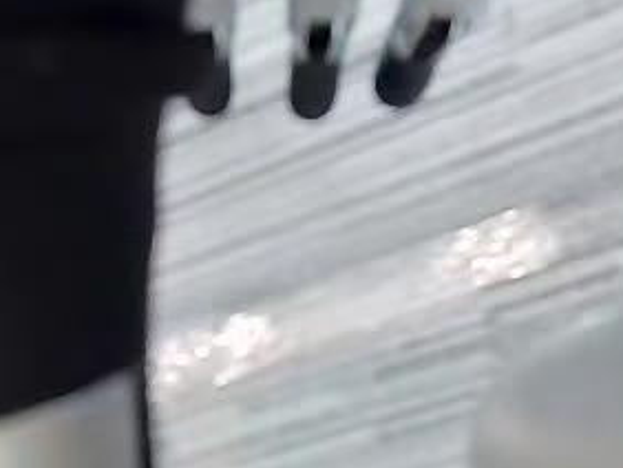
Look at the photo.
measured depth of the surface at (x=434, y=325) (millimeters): 566
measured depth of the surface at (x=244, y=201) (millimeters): 633
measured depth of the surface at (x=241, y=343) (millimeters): 593
